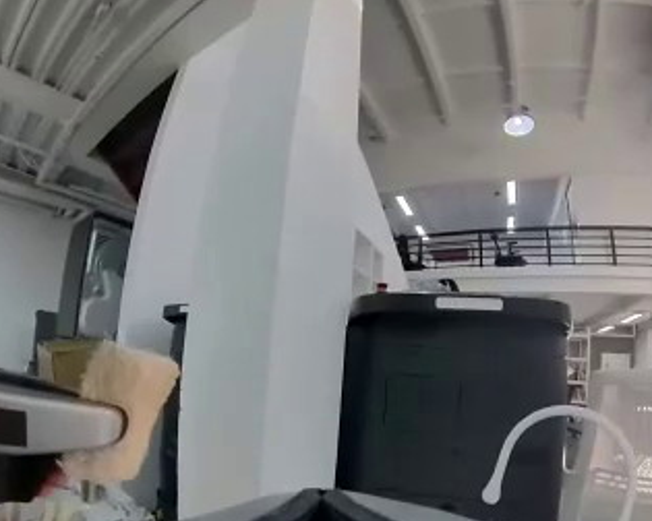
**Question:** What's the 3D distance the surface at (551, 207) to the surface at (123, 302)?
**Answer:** 694 cm.

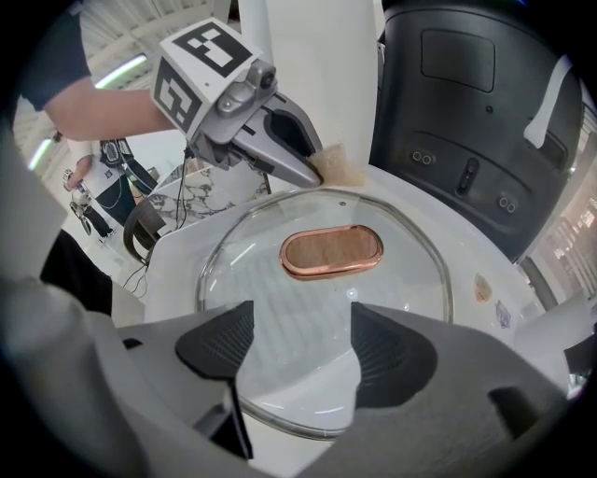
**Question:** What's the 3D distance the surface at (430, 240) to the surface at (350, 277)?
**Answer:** 13 cm.

